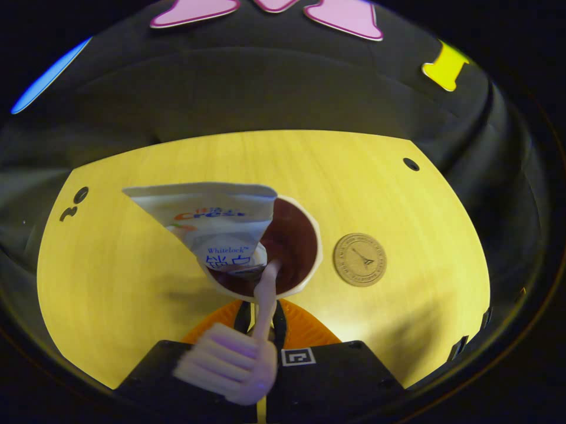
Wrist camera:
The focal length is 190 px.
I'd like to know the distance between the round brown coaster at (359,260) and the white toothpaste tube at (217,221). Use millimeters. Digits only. 241
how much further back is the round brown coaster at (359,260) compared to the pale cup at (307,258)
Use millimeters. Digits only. 134
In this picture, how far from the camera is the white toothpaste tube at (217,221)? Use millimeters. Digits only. 70
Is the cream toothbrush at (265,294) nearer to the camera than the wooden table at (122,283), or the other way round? cream toothbrush
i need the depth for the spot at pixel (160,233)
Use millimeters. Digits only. 239
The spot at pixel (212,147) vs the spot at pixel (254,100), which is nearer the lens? spot at pixel (254,100)
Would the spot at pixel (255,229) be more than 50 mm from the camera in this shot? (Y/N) Y.
